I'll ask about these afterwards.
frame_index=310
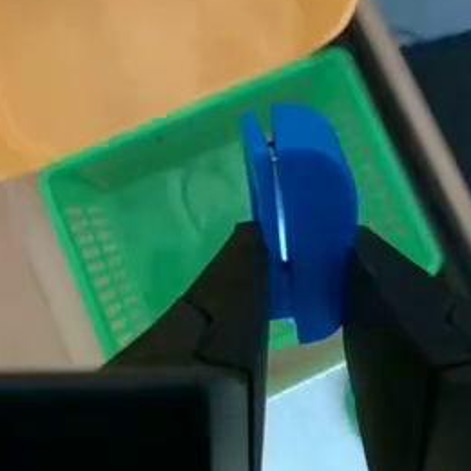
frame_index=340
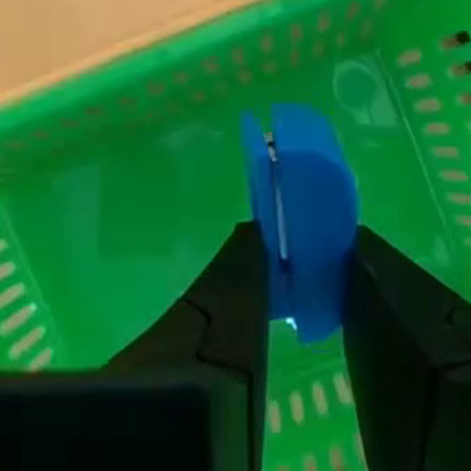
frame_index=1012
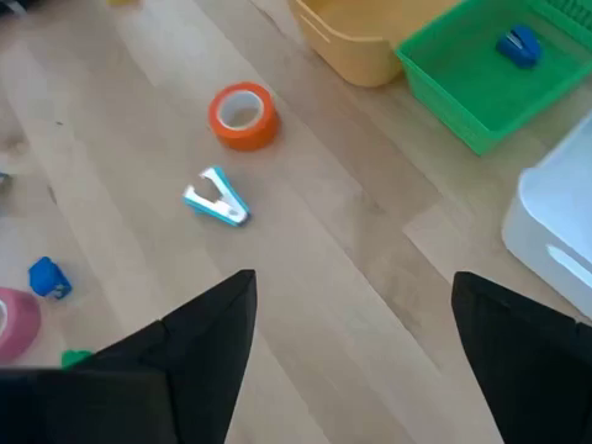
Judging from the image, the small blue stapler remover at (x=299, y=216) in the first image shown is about 0.039 m long.
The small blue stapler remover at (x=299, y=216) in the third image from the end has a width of 0.015 m.
